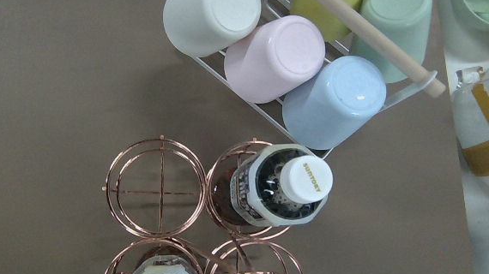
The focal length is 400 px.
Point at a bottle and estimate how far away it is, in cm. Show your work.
Location: (280, 188)
Opposite edges: (279, 144), (283, 225)
Size in the image = sqrt((283 - 279)**2 + (225 - 144)**2) = 81 px
Physical size ~ 6.9 cm
Depth = focal length * physical size / size in the image = 400 * 6.9 / 81 = 34.1 cm
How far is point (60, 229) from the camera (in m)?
0.487
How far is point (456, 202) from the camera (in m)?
0.500
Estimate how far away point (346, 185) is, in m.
0.497
